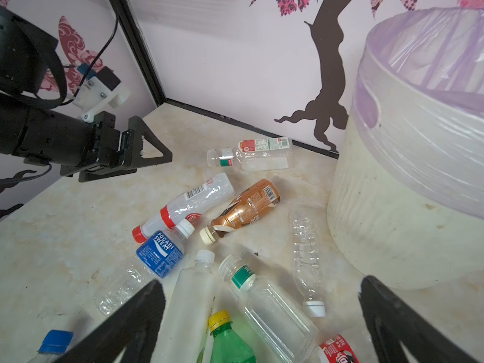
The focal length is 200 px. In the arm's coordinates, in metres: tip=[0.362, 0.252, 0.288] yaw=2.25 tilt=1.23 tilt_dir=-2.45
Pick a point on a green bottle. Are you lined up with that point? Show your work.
Green bottle: pixel (227, 342)
Where the gripper would land if it went straight down: (268, 347)
Gap right in the picture ≈ -0.052 m
Gap up in the picture ≈ 0.005 m
Picture right, in the arm's axes = (cos(yaw), sin(yaw)) = (cos(2.25), sin(2.25)) = (-0.628, 0.778)
Picture up, in the arm's axes = (-sin(yaw), cos(yaw)) = (-0.778, -0.628)
Move = gap right × picture right + gap up × picture up = -0.052 × (-0.628, 0.778) + 0.005 × (-0.778, -0.628) = (0.029, -0.044) m
Goal = tip + move = (0.362, 0.252) + (0.029, -0.044) = (0.391, 0.208) m
Distance to move = √(0.029² + (-0.044)²) = 0.053 m
Lined up (within 0.02 m)? 0.053 ≥ 0.02, so no
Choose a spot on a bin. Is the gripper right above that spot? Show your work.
Bin: pixel (403, 236)
Where the gripper would land if it went straight down: (268, 347)
Gap right in the picture ≈ 0.157 m
Gap up in the picture ≈ 0.079 m
Picture right, in the arm's axes = (cos(yaw), sin(yaw)) = (cos(2.25), sin(2.25)) = (-0.628, 0.778)
Picture up, in the arm's axes = (-sin(yaw), cos(yaw)) = (-0.778, -0.628)
Move = gap right × picture right + gap up × picture up = 0.157 × (-0.628, 0.778) + 0.079 × (-0.778, -0.628) = (-0.160, 0.073) m
Goal = tip + move = (0.362, 0.252) + (-0.160, 0.073) = (0.202, 0.325) m
Distance to move = √((-0.160)² + 0.073²) = 0.176 m
Lined up (within 0.02 m)? 0.176 ≥ 0.02, so no
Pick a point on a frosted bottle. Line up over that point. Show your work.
Frosted bottle: pixel (189, 301)
Where the gripper would land if it went straight down: (268, 347)
Gap right in the picture ≈ -0.112 m
Gap up in the picture ≈ 0.051 m
Picture right, in the arm's axes = (cos(yaw), sin(yaw)) = (cos(2.25), sin(2.25)) = (-0.628, 0.778)
Picture up, in the arm's axes = (-sin(yaw), cos(yaw)) = (-0.778, -0.628)
Move = gap right × picture right + gap up × picture up = -0.112 × (-0.628, 0.778) + 0.051 × (-0.778, -0.628) = (0.031, -0.119) m
Goal = tip + move = (0.362, 0.252) + (0.031, -0.119) = (0.393, 0.133) m
Distance to move = √(0.031² + (-0.119)²) = 0.123 m
Lined up before moving (within 0.02 m)? 0.123 ≥ 0.02, so no
